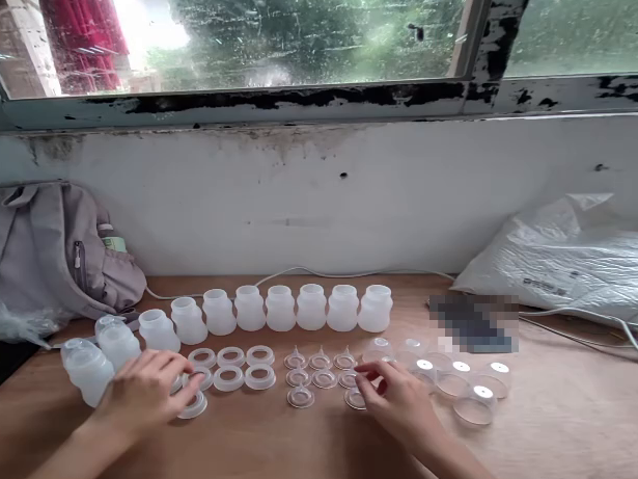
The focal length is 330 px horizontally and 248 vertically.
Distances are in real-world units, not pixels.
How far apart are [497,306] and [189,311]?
1.805 ft

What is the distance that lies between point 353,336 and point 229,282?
13.84 inches

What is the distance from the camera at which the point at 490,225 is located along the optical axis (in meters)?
0.740

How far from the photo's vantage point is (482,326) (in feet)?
1.974

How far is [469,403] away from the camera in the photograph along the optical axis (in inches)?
17.28

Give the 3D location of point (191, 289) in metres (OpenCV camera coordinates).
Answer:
(-0.303, 0.158, 0.739)

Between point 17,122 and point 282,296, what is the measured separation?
0.683 m

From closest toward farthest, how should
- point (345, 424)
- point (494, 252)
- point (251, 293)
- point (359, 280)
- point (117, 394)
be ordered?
point (117, 394), point (345, 424), point (251, 293), point (494, 252), point (359, 280)

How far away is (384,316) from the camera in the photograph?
0.559 m

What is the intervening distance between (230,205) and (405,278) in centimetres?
44.4

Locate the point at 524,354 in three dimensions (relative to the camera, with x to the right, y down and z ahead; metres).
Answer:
(0.307, 0.233, 0.541)

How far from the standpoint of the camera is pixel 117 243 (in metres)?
0.634

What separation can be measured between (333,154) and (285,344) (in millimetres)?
453

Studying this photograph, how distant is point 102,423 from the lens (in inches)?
10.67

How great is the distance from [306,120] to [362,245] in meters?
0.349

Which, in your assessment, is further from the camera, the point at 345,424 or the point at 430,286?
the point at 430,286

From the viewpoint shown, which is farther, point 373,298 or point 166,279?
point 166,279

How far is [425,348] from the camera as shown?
20.84 inches

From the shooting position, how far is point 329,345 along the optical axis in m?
0.527

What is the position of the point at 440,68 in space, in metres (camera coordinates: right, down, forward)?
(0.203, -0.389, 0.637)

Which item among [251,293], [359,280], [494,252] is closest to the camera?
[251,293]

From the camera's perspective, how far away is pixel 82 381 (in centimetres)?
36.3

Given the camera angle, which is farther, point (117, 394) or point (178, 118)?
point (178, 118)
